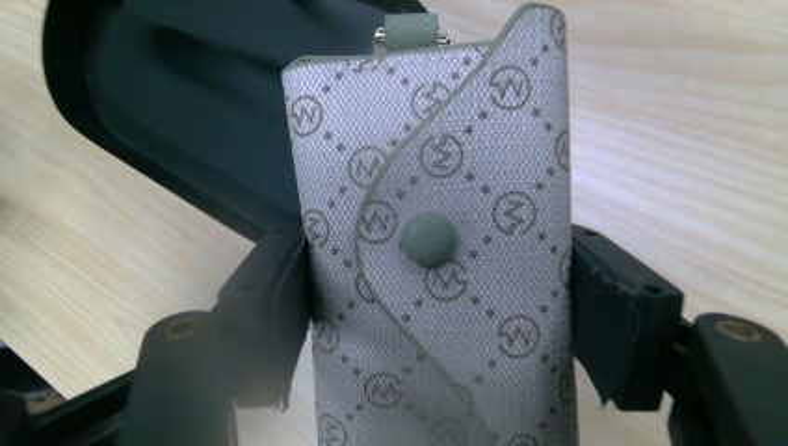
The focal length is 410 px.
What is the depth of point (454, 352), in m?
0.08
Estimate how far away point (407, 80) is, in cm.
7.3
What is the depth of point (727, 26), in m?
0.18
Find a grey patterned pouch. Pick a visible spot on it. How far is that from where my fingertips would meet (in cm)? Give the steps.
Where the fingertips would meet: pixel (425, 246), depth ≈ 11.2 cm
Grey patterned pouch: pixel (430, 127), depth ≈ 7.3 cm
Forward = object depth - fingertip depth = 7.3 - 11.2 = -3.9 cm
Right of the fingertips ≈ -0.2 cm
Down from the fingertips ≈ -2.4 cm
Straight-line distance = √(forward² + right² + down²) = √((-3.9)² + (-0.2)² + (-2.4)²) = 4.6 cm
